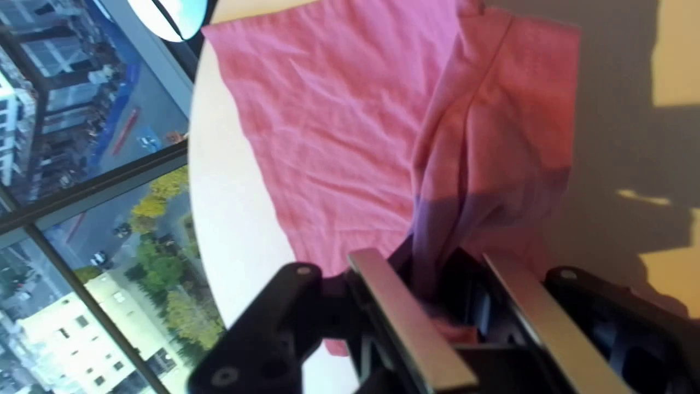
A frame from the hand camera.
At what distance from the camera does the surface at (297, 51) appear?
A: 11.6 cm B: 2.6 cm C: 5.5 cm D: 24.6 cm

D

